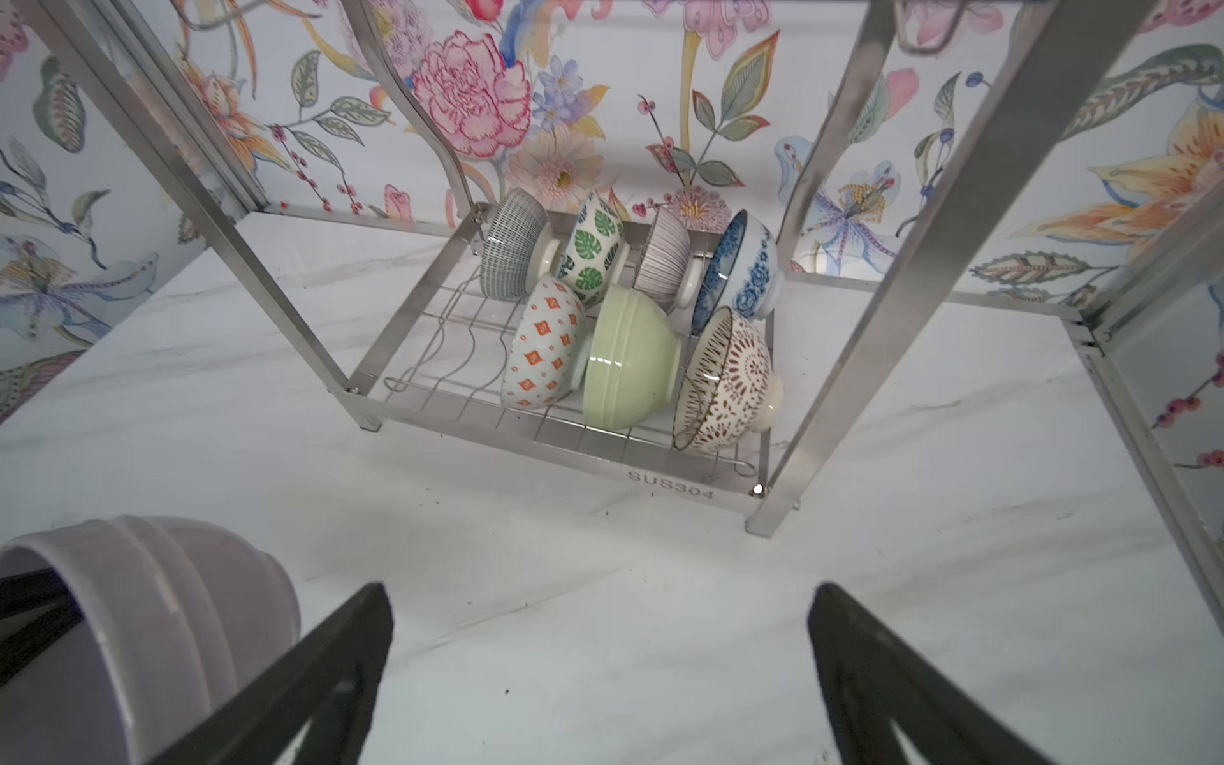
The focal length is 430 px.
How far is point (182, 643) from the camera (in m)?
0.132
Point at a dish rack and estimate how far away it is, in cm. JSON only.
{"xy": [427, 375], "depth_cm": 47.2}
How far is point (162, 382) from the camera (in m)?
0.489
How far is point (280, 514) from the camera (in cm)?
38.8
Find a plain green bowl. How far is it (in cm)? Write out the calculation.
Position in the image: (635, 346)
Endpoints: (621, 427), (646, 295)
Size in pixels = √((646 − 621)² + (427 − 295)²) = 134 px
Real size ≈ 9.6 cm
Distance = focal length × real size / size in pixels = 430 × 9.6 / 134 = 30.8 cm
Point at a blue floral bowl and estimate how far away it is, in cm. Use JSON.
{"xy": [741, 282], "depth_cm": 35.7}
